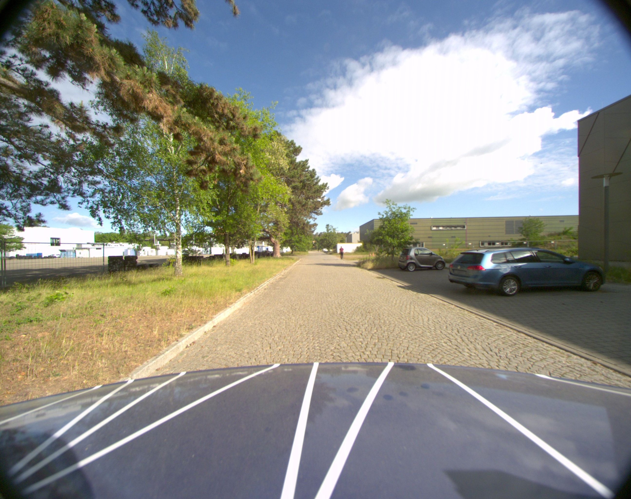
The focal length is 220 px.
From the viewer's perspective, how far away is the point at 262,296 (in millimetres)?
8383

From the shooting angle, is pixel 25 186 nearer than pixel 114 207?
Yes

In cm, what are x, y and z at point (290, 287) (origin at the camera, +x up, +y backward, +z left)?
(-157, -971, 117)

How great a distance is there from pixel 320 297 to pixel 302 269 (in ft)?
35.0

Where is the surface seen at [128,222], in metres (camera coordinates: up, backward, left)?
(1.32, -9.89, 8.39)

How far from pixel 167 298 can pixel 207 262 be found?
48.5 feet

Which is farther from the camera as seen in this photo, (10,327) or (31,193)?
(31,193)

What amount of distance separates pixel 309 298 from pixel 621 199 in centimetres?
2047

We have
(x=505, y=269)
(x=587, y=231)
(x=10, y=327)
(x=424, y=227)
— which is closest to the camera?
(x=10, y=327)

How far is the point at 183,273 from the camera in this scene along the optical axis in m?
11.7

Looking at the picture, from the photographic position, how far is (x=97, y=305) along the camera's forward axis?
5338 millimetres

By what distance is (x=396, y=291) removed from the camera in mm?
8765

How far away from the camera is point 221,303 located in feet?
20.2

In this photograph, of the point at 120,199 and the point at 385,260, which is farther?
the point at 385,260

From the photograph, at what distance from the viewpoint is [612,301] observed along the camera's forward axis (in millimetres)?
6231

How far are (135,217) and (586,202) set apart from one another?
27.5m

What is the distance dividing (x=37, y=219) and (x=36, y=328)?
696 centimetres

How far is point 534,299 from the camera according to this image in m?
6.87

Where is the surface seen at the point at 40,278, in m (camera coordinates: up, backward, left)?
(-1.67, -14.11, 17.57)

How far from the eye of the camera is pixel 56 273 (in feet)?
54.1

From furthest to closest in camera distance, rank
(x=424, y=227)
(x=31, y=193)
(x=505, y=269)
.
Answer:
1. (x=424, y=227)
2. (x=31, y=193)
3. (x=505, y=269)

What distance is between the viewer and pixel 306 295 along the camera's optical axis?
7.90 metres

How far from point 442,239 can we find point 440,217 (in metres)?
6.89
